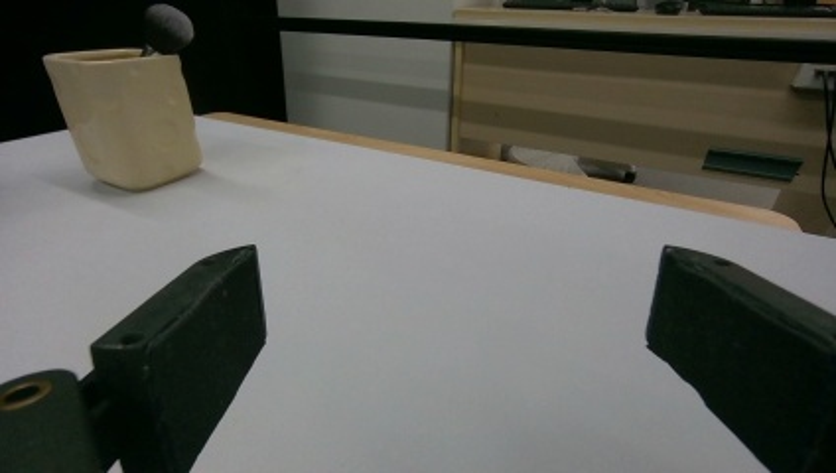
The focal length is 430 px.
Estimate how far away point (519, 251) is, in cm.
30.8
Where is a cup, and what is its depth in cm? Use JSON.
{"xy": [121, 89], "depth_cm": 34.3}
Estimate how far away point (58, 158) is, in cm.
45.6
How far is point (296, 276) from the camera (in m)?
0.27
